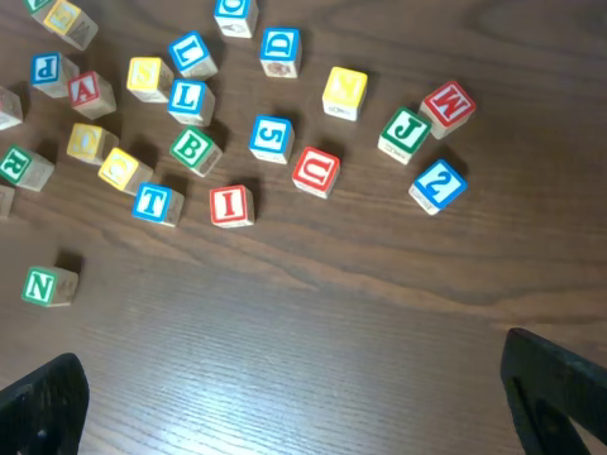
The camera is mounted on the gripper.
From the camera, how far is point column 574, row 115?
Answer: 13.6 inches.
Point column 267, row 192 — depth?
Answer: 14.3 inches.
What's the camera's distance to point column 433, row 363?
Answer: 13.1 inches.
